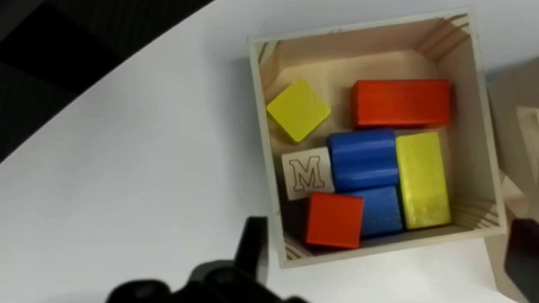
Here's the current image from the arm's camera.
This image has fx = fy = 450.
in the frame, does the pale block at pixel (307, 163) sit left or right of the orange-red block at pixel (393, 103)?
Left

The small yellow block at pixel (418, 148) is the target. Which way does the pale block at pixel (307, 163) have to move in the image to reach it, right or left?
Right

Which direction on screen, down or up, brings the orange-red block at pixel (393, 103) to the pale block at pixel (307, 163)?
Down

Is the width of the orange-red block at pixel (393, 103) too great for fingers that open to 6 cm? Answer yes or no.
No

